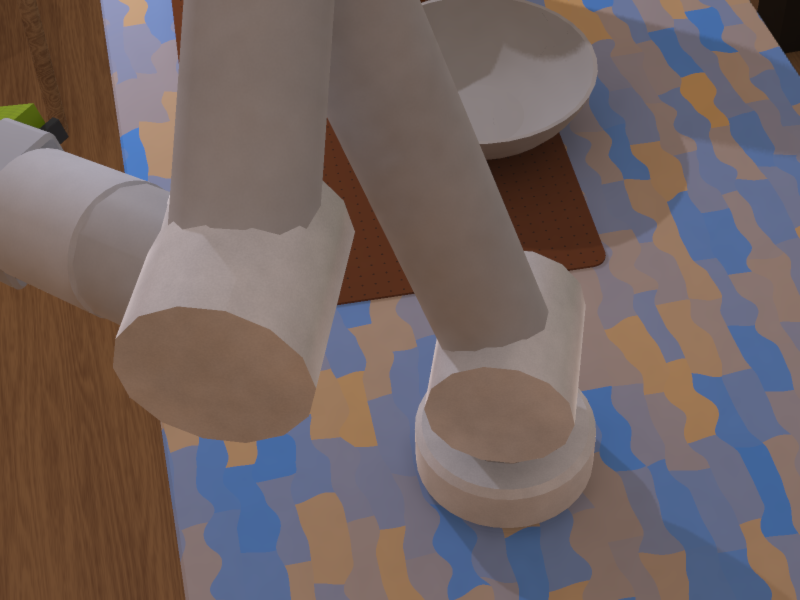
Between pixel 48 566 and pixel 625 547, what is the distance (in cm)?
118.0

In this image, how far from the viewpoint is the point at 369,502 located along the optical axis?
2.801ft

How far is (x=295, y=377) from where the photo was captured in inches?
21.84

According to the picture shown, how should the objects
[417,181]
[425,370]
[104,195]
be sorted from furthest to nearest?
[425,370] → [417,181] → [104,195]

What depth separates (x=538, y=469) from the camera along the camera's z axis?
823 mm

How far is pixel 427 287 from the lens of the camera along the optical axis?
0.73 m

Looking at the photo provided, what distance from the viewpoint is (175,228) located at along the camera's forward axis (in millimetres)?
573

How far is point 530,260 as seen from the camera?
2.626ft

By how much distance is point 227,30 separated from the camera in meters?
0.56

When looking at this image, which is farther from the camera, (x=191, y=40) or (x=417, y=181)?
(x=417, y=181)

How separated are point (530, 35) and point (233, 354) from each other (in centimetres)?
61.3

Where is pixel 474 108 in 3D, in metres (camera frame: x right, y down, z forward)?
(0.055, -0.140, 1.085)

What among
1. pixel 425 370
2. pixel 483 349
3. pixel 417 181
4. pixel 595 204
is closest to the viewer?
pixel 417 181

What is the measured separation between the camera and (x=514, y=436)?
2.580 ft

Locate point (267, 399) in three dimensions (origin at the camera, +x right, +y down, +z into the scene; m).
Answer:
(-0.051, 0.038, 0.567)

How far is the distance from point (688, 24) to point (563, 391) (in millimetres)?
496

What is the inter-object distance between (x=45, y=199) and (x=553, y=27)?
550 mm

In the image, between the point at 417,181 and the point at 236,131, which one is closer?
the point at 236,131

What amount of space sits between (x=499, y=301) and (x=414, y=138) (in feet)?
0.37

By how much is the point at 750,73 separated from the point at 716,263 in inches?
8.12

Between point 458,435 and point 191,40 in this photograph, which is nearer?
point 191,40

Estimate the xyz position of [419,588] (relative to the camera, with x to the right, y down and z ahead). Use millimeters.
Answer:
(11, 158, 813)

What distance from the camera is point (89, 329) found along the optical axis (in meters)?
2.12
